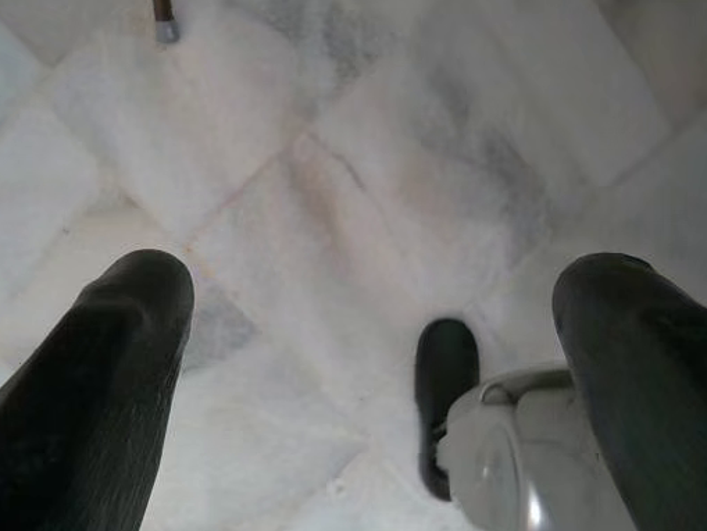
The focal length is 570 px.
Measure how far the surface at (340,173) and the surface at (427,107) are from each other. No need to be exact.
=> 5 in
Measure how far the surface at (606,164) and the surface at (122,362) are from each other. No need to be exact.
=> 26 in
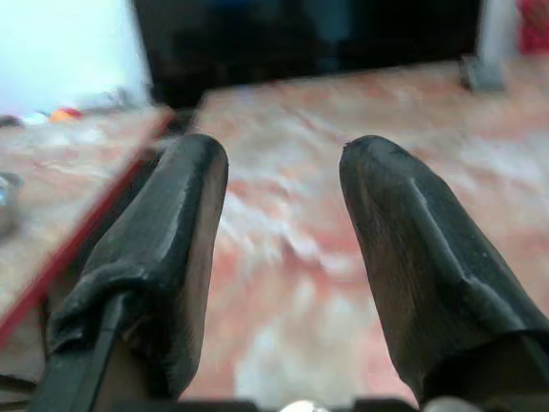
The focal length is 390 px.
Measure how far the surface at (63,264) and the surface at (352,359) are from each other. No need to be exact.
=> 12 in
Measure how far the surface at (92,187) and the surface at (323,300) are from each other. No need to be exact.
=> 16 in
